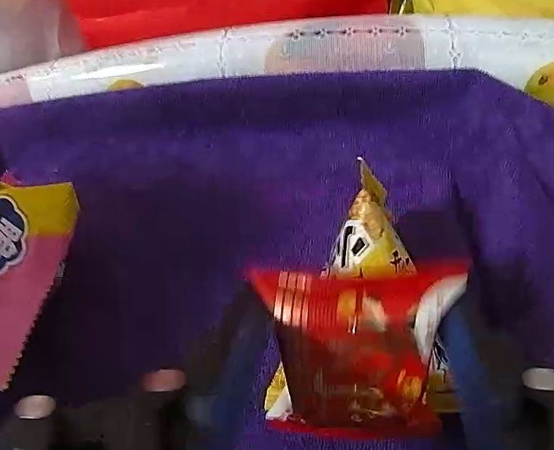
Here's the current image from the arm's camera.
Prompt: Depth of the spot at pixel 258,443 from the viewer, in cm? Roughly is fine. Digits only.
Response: 15

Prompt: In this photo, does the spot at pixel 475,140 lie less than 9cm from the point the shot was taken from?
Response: No.

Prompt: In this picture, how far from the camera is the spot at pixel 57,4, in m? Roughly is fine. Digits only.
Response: 0.30

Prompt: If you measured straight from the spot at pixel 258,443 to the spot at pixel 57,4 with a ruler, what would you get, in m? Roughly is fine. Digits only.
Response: 0.34

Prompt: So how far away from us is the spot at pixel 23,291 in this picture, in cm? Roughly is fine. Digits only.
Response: 17

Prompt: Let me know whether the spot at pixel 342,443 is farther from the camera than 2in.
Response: Yes.

